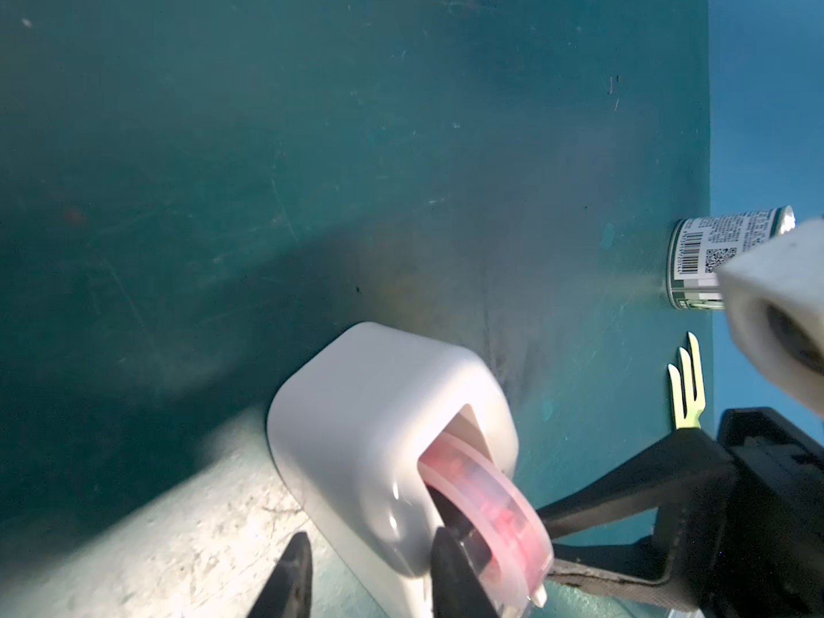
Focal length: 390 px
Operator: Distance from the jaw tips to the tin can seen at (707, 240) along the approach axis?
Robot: Close to 23 centimeters.
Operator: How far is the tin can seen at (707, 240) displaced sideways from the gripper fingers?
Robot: For the tin can seen at (707, 240): 26 centimeters right.
